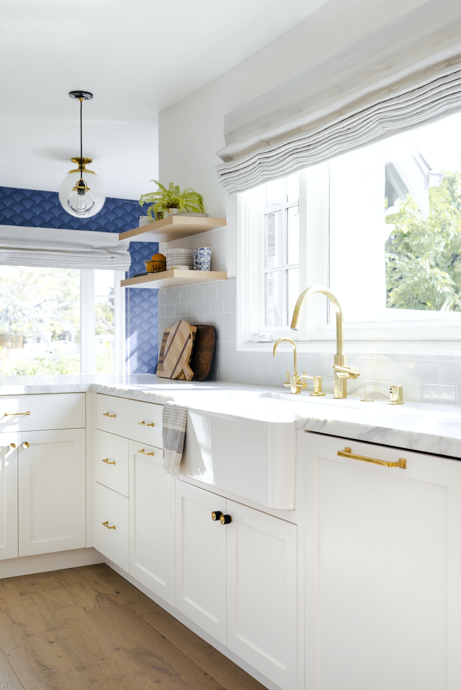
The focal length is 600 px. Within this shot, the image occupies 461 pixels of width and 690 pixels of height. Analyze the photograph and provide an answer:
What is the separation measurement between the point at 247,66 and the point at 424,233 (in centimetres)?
134

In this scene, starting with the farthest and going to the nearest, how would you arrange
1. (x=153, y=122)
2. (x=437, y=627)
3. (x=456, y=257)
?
(x=153, y=122)
(x=456, y=257)
(x=437, y=627)

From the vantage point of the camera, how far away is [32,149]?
4.43 meters

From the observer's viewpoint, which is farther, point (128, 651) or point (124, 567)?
point (124, 567)

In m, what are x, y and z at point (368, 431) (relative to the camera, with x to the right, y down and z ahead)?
(0.31, 0.19, 1.33)

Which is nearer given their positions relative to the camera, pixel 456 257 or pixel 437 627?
pixel 437 627

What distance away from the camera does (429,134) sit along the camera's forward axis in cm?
207

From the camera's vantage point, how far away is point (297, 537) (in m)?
1.55

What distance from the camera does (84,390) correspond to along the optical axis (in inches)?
116

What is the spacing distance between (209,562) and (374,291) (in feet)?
3.86

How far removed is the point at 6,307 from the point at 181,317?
295cm

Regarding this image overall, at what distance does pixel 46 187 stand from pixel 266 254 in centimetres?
350

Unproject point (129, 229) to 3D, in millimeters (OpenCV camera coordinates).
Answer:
(-1051, -1200, 6203)

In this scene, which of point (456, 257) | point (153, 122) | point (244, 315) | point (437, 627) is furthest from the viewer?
point (153, 122)

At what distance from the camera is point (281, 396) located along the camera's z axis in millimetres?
2279

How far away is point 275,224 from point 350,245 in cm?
52

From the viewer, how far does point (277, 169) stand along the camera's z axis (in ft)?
8.26

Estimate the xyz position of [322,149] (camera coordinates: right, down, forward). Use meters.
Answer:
(0.35, -0.74, 2.27)

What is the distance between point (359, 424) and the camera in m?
1.36

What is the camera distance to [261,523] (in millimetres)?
1690

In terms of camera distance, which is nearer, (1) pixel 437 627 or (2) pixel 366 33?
(1) pixel 437 627

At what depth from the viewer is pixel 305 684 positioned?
1533 mm

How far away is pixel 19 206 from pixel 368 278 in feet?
14.0
